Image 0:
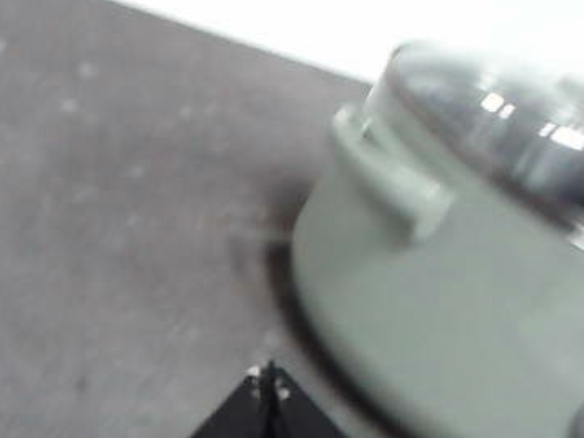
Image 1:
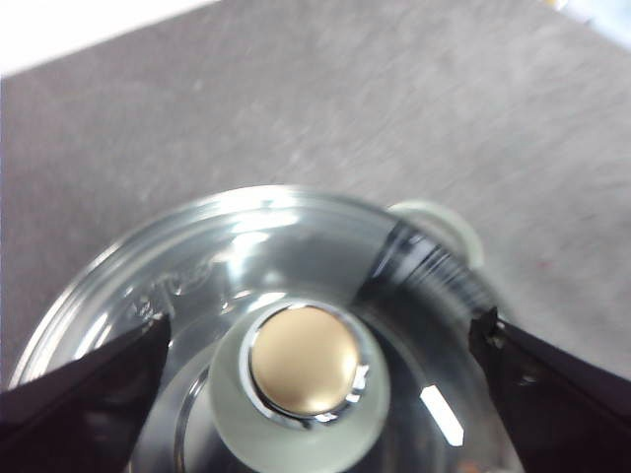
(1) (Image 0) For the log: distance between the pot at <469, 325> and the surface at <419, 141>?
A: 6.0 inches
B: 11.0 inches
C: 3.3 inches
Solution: C: 3.3 inches
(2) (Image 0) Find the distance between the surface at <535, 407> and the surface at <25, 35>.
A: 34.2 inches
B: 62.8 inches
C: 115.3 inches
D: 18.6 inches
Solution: D: 18.6 inches
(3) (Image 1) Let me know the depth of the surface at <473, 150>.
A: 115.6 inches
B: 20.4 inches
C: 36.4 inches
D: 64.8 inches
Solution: B: 20.4 inches
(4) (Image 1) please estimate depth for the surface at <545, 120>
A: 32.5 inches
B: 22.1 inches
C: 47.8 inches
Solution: B: 22.1 inches
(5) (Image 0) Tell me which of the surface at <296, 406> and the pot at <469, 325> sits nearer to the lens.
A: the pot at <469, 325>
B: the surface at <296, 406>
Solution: B: the surface at <296, 406>
